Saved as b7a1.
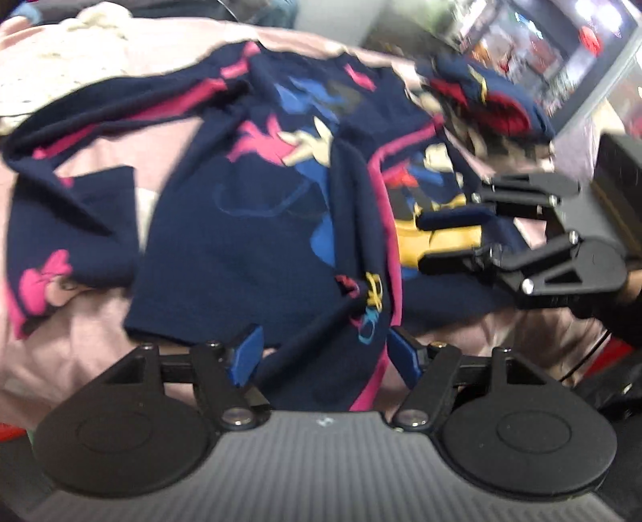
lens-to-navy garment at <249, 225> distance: 8.0 in
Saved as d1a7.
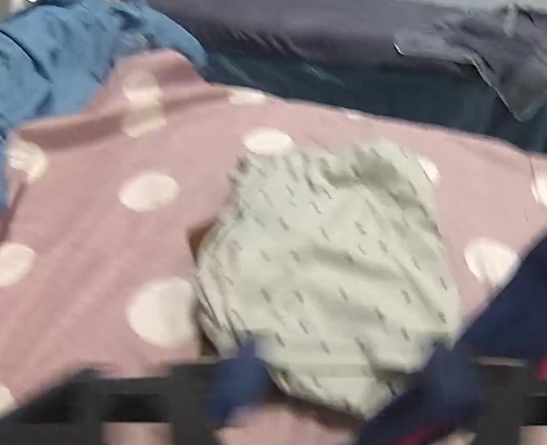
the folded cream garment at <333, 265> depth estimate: 14.4 in
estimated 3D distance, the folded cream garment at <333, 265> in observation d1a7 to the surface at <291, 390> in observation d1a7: 4.2 in
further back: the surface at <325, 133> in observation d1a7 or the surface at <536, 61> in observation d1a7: the surface at <536, 61> in observation d1a7
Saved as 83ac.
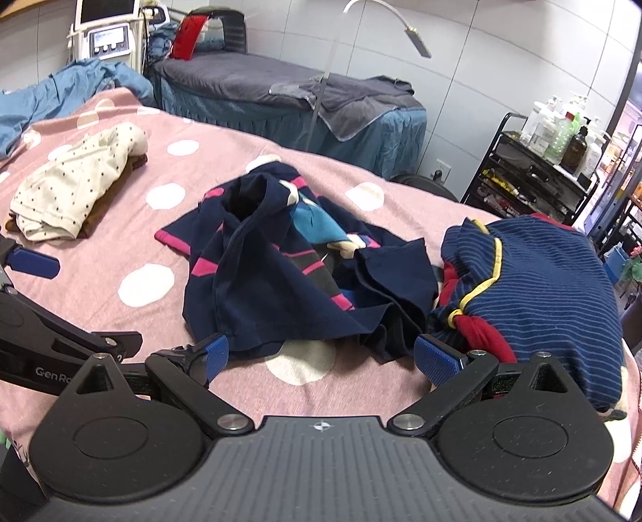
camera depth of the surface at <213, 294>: 9.7 in
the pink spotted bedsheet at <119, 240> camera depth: 13.9 in
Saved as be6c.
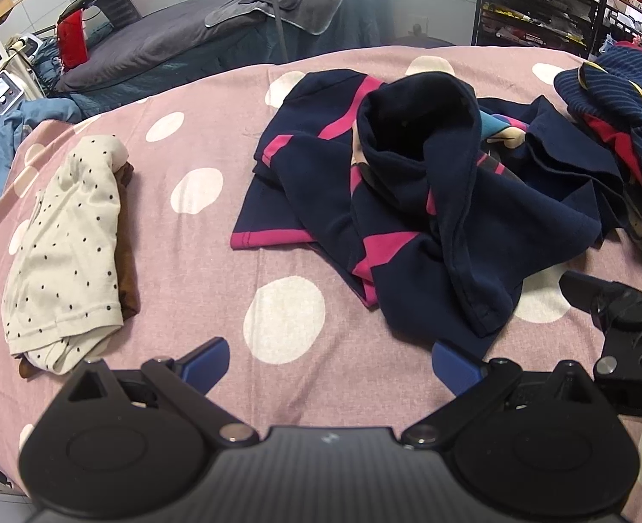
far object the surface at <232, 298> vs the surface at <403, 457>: the surface at <232, 298>
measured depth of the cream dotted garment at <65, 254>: 10.0 in
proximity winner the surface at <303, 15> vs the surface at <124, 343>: the surface at <124, 343>
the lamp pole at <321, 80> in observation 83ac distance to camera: 36.4 in
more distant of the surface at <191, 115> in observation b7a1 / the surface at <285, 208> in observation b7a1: the surface at <191, 115> in observation b7a1
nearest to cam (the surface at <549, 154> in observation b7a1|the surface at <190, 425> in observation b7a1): the surface at <190, 425> in observation b7a1
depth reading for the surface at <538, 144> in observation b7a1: 15.5 in
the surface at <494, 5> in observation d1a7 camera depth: 54.3 in
